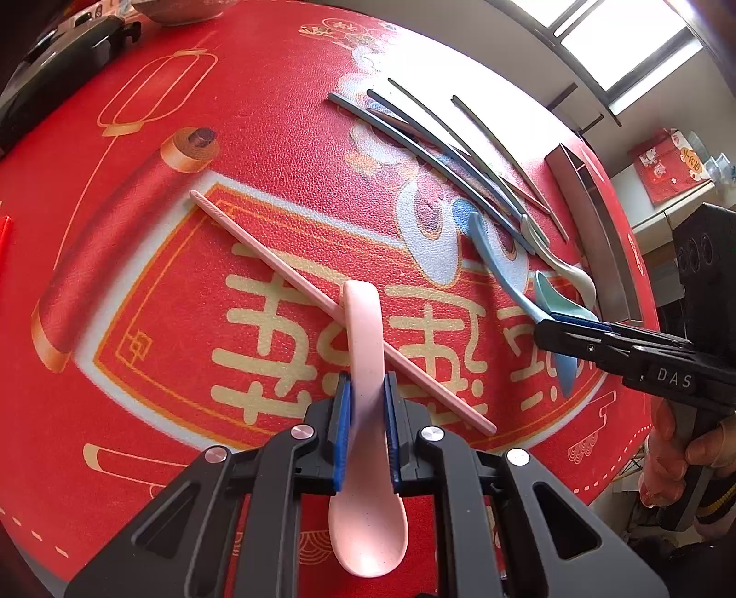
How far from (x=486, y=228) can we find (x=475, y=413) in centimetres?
14.0

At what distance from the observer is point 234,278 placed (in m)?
0.126

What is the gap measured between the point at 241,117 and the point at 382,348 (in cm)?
18.4

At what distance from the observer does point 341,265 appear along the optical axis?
0.149 m

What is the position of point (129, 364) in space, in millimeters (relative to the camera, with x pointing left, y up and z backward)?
(109, -27, -95)

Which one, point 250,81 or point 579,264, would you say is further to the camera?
point 579,264

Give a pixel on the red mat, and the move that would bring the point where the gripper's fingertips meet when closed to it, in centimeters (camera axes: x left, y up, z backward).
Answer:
(193,322), offset (7.9, 2.7, 1.7)

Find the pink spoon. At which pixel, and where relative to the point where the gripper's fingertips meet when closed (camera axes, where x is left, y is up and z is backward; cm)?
[366,483], offset (0.0, -4.2, 2.5)

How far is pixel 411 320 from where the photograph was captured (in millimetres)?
154

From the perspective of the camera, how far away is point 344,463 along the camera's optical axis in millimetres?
75

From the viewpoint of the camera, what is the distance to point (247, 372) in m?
0.116

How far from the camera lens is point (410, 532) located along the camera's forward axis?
11.7 cm

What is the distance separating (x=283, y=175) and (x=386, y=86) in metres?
0.179

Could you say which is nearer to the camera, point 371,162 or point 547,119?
point 371,162

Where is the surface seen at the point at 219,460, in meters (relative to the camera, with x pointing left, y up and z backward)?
(0.040, -0.043, -0.062)

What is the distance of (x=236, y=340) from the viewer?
0.119 meters

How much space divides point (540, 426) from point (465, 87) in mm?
437

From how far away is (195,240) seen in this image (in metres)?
0.123

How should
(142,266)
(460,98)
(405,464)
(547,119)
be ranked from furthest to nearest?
(547,119) → (460,98) → (142,266) → (405,464)

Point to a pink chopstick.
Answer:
(295, 281)
